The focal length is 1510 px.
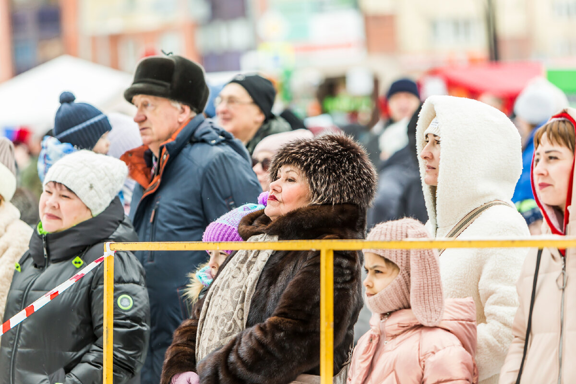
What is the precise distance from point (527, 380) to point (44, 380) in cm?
252

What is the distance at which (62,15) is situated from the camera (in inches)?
3105

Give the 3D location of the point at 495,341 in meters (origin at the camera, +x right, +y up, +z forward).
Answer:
(0.77, -0.55, 5.59)

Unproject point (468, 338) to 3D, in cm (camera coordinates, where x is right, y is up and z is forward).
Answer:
(65, -53, 546)

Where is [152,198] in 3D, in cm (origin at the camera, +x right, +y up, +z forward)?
(-77, -3, 860)

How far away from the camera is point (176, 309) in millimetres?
8141

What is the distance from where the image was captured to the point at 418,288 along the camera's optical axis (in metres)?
5.39

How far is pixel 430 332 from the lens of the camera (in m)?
5.34

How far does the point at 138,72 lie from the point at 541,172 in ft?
13.6

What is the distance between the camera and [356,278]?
577 centimetres

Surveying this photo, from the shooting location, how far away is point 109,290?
21.0 feet

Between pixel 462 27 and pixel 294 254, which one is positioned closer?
pixel 294 254

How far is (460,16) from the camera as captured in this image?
6900 centimetres

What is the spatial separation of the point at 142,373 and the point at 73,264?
1.08 m

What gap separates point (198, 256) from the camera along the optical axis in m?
8.20

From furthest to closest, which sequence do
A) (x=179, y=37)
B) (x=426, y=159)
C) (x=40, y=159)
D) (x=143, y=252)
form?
(x=179, y=37), (x=40, y=159), (x=143, y=252), (x=426, y=159)

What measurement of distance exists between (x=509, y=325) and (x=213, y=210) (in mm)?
2955

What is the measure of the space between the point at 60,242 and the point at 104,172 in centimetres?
62

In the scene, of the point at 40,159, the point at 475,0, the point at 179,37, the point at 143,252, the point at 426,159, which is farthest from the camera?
the point at 179,37

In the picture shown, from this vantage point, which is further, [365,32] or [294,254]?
[365,32]

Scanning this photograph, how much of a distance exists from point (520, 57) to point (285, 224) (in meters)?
64.6

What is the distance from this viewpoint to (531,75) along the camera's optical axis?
116 feet
